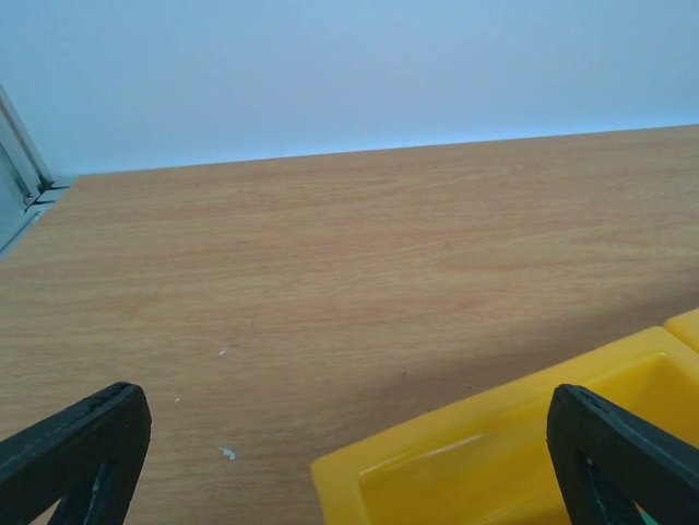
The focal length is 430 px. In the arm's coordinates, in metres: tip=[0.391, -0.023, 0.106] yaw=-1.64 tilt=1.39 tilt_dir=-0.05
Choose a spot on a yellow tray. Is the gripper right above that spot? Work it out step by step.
Yellow tray: pixel (428, 473)
Spot straight below the gripper: (356, 499)
Gap right in the image ≈ 0.023 m
Gap up in the image ≈ 0.012 m
Image right, in the arm's axes = (cos(yaw), sin(yaw)) = (cos(-1.64), sin(-1.64)) = (-0.069, -0.998)
Image up, in the arm's axes = (-sin(yaw), cos(yaw)) = (0.998, -0.069)
Move = gap right × image right + gap up × image up = 0.023 × (-0.069, -0.998) + 0.012 × (0.998, -0.069) = (0.010, -0.024) m
Target = tip + move = (0.391, -0.023) + (0.010, -0.024) = (0.401, -0.047) m
Length of the move = √(0.010² + (-0.024)²) = 0.026 m
Lined up (within 0.02 m)? 0.026 ≥ 0.02, so no
